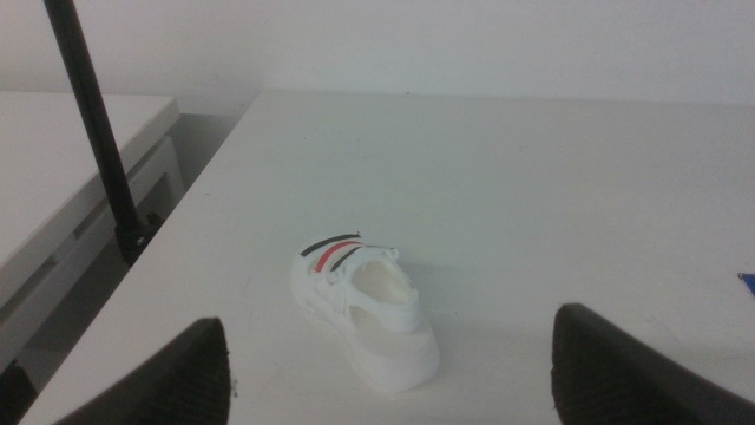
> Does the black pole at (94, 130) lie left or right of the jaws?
left
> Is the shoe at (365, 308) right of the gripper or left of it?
left
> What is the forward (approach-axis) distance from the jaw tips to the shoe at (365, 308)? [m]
0.146 meters
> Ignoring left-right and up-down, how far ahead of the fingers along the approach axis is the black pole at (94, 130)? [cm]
34.3 centimeters
